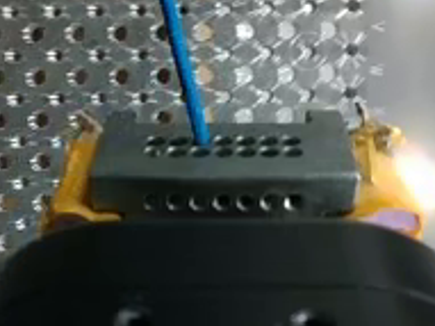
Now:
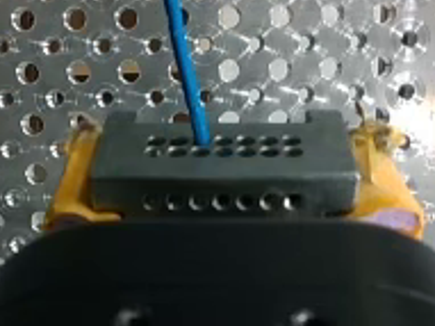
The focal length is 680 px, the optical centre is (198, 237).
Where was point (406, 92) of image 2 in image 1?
hidden
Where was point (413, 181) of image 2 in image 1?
hidden
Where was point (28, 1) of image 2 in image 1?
[41, 104]
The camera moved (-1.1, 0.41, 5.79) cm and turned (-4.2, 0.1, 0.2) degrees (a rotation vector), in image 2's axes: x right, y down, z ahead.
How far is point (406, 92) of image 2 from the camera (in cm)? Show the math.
Match in image 1: hidden, so can't triangulate
Depth by eye ≈ 27.8 cm
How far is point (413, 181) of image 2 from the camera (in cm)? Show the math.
Match in image 1: hidden, so can't triangulate
Depth by eye ≈ 28.6 cm
